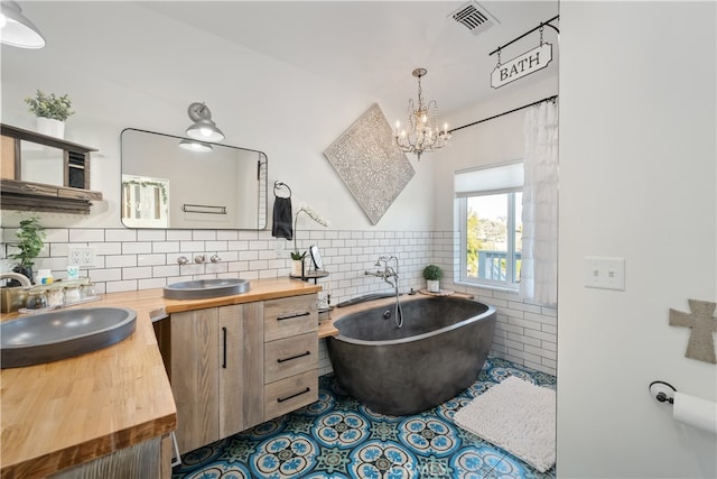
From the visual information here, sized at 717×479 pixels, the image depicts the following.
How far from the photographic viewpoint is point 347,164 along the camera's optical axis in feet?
9.56

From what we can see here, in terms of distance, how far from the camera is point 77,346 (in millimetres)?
864

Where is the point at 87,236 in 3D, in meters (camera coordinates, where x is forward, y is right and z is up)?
(1.70, -1.56, 0.02)

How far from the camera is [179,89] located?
204 cm

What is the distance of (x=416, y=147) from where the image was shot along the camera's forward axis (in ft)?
8.67

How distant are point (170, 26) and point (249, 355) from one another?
224 centimetres

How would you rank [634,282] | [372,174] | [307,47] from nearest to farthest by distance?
[634,282], [307,47], [372,174]

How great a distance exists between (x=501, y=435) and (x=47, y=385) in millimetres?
2273

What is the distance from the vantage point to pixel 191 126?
1905 millimetres

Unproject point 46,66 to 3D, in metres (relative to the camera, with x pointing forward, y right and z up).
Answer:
(1.61, -1.71, 0.94)

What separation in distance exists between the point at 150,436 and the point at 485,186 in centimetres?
340

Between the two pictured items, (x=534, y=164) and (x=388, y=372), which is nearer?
(x=388, y=372)

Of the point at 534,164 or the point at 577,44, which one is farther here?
the point at 534,164

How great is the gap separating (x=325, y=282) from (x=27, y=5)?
2506mm

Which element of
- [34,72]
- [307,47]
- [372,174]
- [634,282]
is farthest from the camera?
[372,174]

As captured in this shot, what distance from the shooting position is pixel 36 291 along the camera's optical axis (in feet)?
4.33

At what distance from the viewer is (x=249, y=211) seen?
233 centimetres

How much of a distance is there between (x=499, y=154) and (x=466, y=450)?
2.69m

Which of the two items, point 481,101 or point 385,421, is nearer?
point 385,421

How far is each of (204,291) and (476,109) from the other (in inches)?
128

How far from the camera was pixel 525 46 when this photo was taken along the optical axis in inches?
91.8

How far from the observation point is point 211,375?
1619mm

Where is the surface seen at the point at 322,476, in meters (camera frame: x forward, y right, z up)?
(1.61, -0.20, -1.29)
